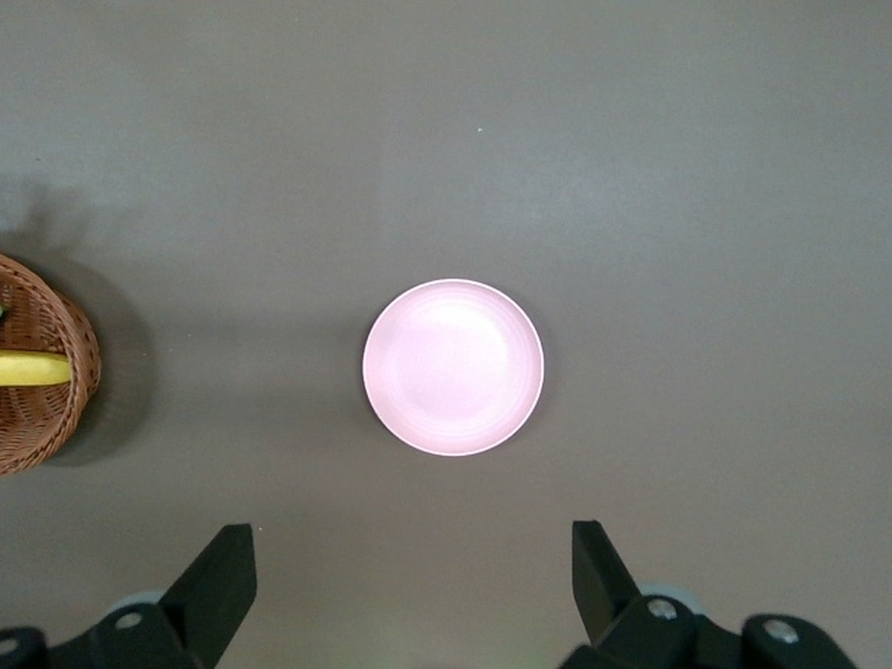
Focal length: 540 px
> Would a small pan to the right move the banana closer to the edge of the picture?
yes
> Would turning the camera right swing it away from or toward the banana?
away from
